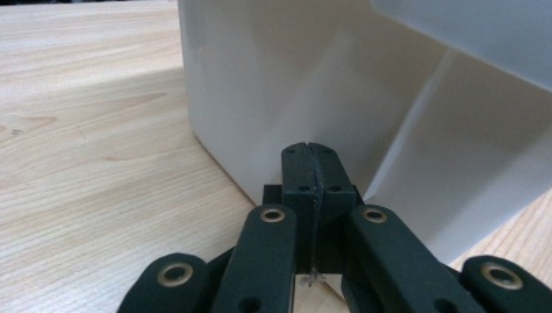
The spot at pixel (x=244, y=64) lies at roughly 11 centimetres from the camera.
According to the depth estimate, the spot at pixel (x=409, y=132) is 8 centimetres from the camera.
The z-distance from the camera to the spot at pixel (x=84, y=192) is 15 centimetres.
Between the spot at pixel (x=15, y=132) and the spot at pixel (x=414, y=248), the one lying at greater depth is the spot at pixel (x=15, y=132).
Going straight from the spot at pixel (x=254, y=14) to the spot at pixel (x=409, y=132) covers 6 centimetres.
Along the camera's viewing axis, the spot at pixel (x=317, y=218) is 8 centimetres out.
